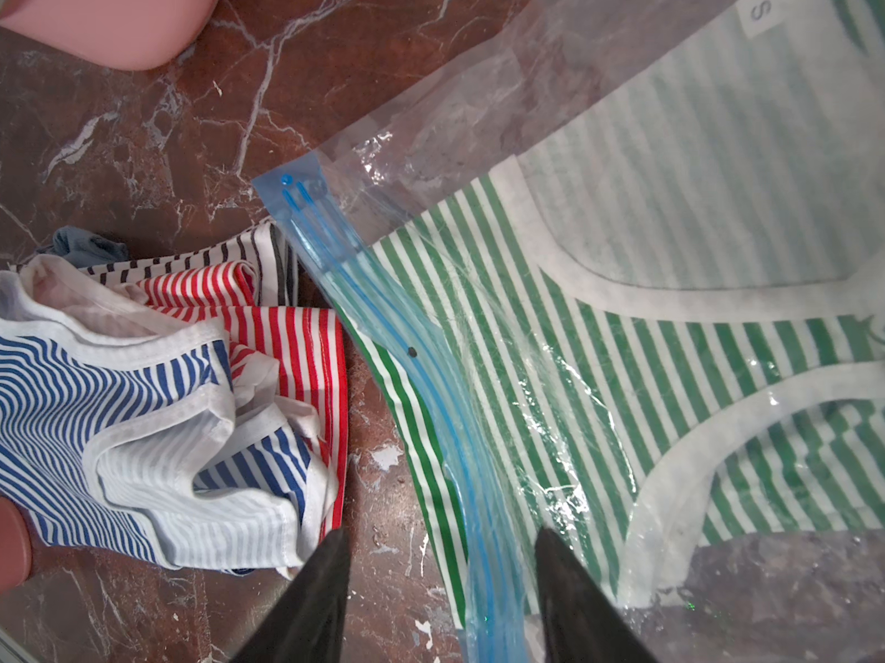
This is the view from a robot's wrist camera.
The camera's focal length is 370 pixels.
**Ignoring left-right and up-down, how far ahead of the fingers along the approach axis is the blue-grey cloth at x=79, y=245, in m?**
0.229 m

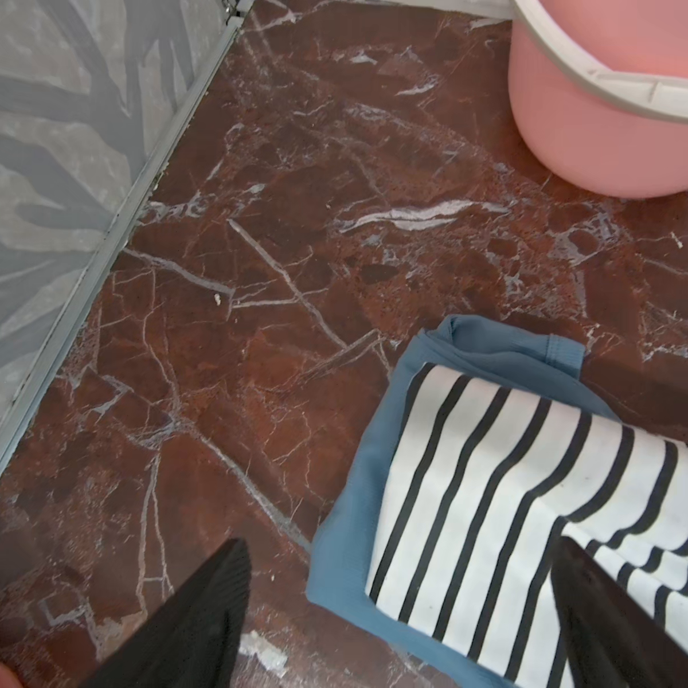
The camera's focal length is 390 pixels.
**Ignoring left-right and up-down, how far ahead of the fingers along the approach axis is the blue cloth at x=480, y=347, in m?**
0.150 m

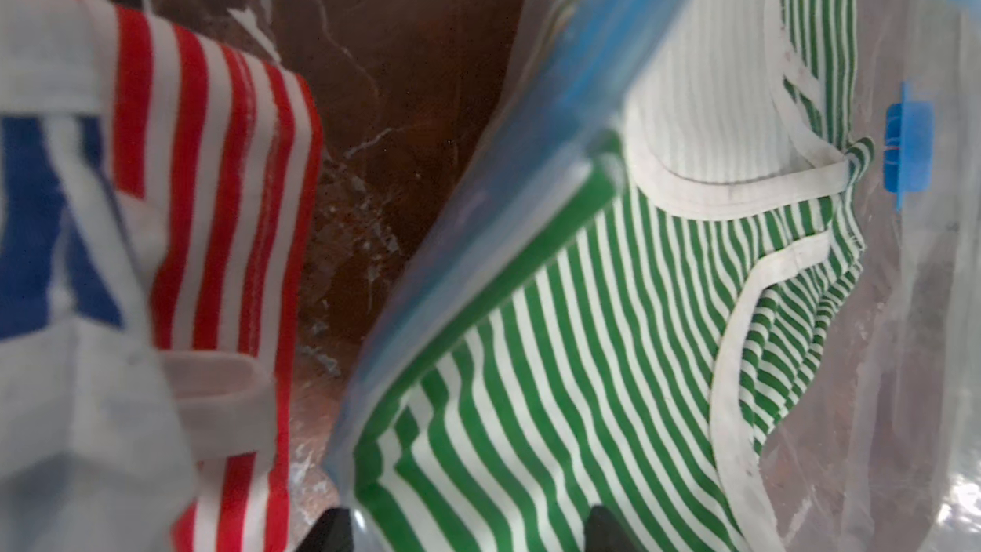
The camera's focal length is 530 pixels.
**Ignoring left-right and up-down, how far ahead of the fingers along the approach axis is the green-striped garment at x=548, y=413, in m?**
0.056 m

